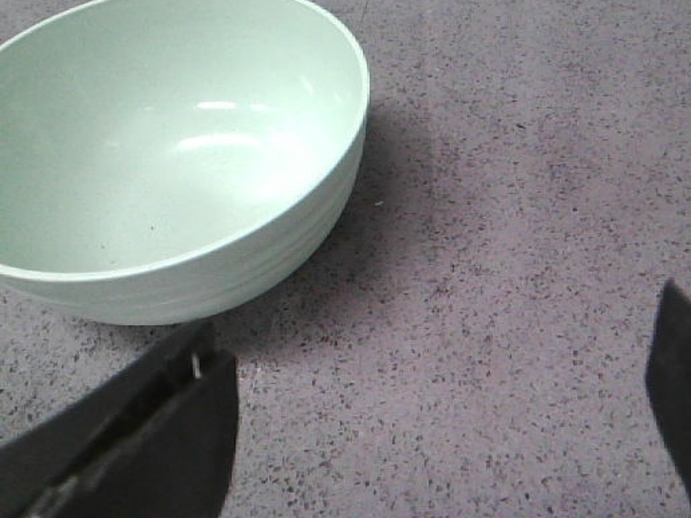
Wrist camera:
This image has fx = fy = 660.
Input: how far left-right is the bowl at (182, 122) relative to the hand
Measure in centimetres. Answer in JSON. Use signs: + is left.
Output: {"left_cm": 14.8}
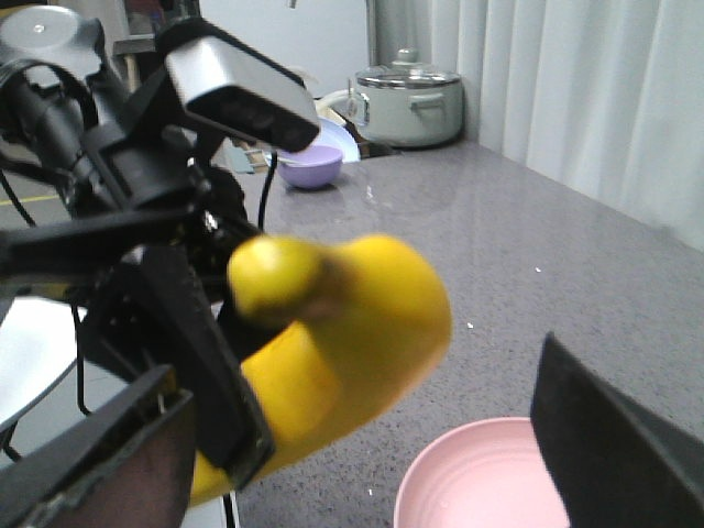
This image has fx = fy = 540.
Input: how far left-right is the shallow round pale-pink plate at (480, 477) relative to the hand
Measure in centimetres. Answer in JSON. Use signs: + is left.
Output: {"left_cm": -9.3}
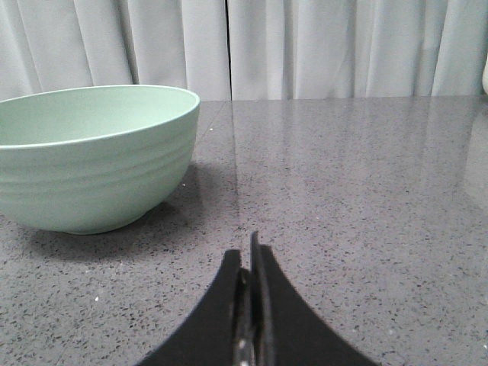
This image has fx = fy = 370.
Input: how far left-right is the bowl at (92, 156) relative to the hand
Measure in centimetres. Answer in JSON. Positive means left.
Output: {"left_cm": 9.8}
